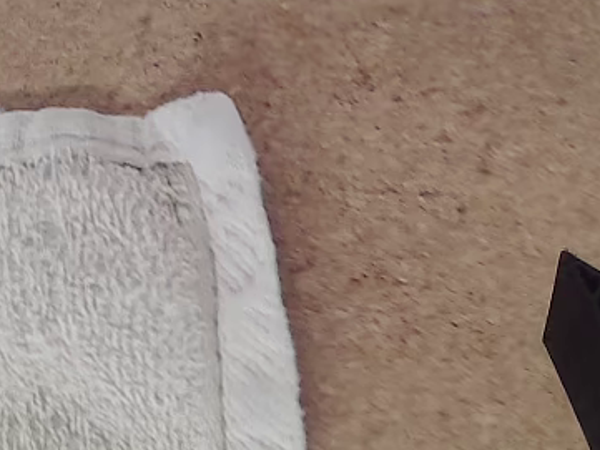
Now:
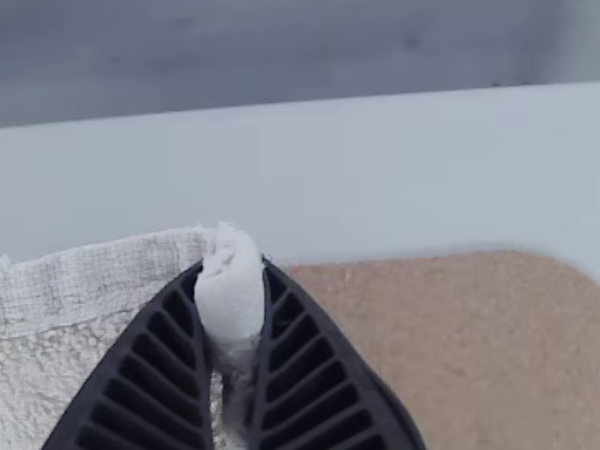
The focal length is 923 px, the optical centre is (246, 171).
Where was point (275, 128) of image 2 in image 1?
out of view
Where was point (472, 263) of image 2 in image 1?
out of view
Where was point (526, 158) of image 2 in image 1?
out of view
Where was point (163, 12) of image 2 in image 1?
out of view
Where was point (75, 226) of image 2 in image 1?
out of view
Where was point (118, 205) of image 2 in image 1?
out of view
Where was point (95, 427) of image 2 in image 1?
on the gripper
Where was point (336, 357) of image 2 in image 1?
on the gripper
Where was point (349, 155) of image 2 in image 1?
out of view
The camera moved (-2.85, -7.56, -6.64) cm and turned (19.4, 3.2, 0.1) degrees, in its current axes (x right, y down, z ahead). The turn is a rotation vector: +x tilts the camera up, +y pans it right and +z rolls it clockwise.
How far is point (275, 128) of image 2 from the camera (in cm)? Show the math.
In image 1: out of view, so can't triangulate
Depth ≈ 30.0 cm
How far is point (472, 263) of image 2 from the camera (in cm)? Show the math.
In image 1: out of view, so can't triangulate
Depth ≈ 26.9 cm
